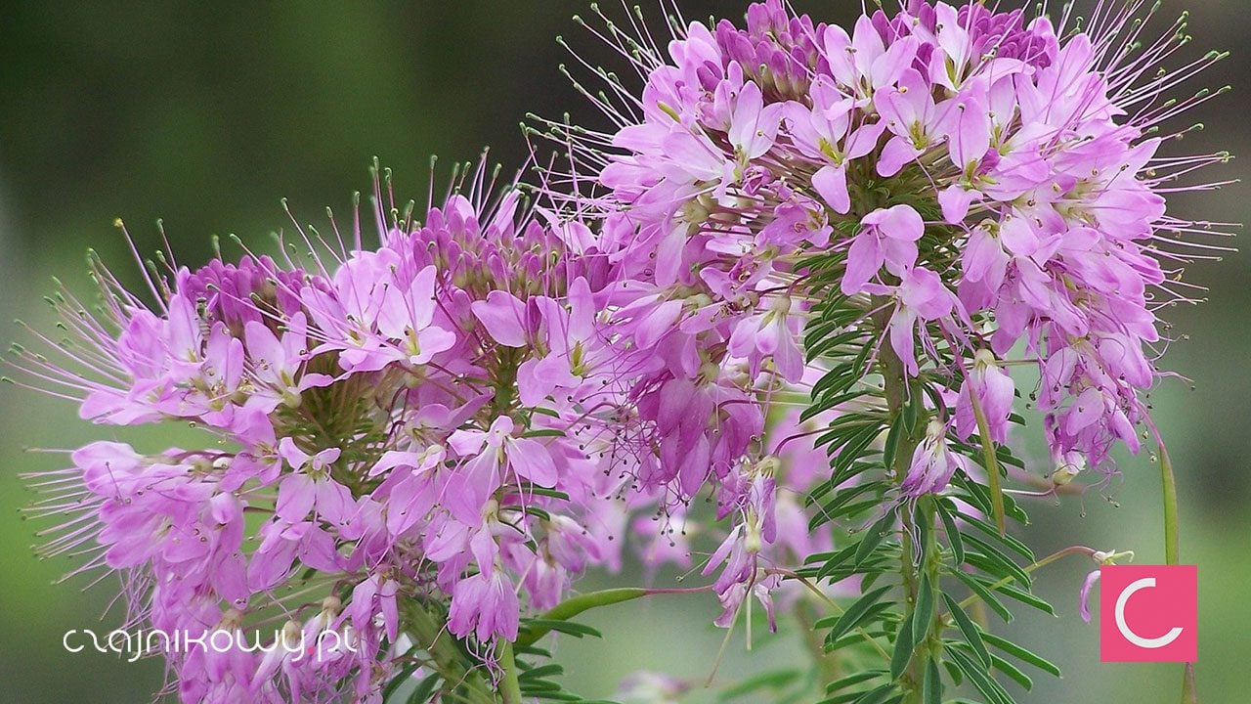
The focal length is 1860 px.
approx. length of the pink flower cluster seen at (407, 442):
0.110 m
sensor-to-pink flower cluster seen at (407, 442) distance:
0.278 m
